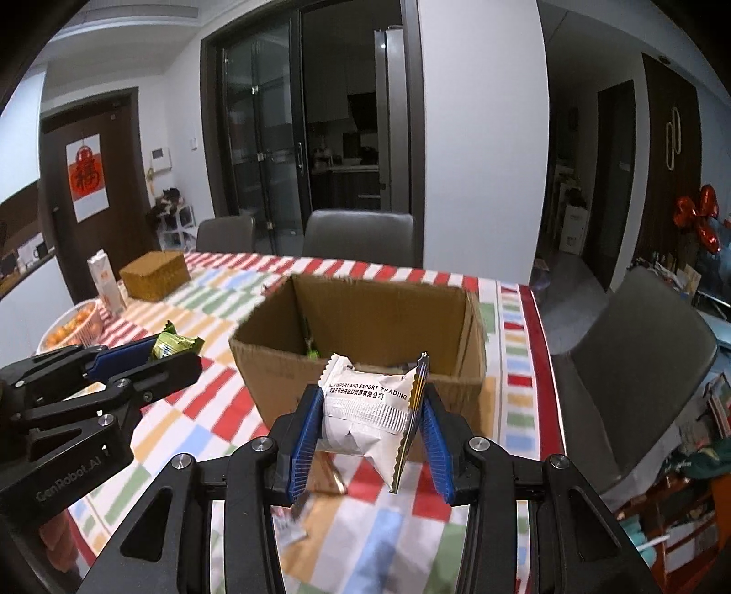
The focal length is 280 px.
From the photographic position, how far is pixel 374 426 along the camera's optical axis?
0.089 meters

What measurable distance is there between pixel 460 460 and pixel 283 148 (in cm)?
189.8

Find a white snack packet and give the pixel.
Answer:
[366,411]

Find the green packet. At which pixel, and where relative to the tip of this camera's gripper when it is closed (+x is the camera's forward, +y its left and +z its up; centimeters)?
[176,343], offset (-0.3, 10.6, 2.1)

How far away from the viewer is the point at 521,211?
3.784 ft

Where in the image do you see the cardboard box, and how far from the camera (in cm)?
(375, 320), 36.2 cm

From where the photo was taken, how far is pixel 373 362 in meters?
0.404

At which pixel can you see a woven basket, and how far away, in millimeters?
[156,274], 616 millimeters

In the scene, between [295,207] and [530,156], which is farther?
[295,207]

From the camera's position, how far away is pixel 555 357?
718mm

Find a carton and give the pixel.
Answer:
[108, 283]

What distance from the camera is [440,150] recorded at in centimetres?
113.6

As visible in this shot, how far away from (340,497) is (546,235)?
13.062 feet

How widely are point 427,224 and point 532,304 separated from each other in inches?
36.92

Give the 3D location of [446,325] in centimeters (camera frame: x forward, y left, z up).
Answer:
(34.0, -9.5, -1.3)

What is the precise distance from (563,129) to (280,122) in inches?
145.39

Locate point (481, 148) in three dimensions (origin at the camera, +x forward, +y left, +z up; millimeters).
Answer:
(1063, -516, 768)

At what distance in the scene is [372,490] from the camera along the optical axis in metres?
0.262

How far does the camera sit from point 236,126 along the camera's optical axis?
4.924 feet

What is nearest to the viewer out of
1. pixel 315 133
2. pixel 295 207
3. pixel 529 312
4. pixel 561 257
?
pixel 529 312

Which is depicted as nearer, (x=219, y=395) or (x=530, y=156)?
(x=219, y=395)

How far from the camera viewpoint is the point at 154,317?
0.571 m
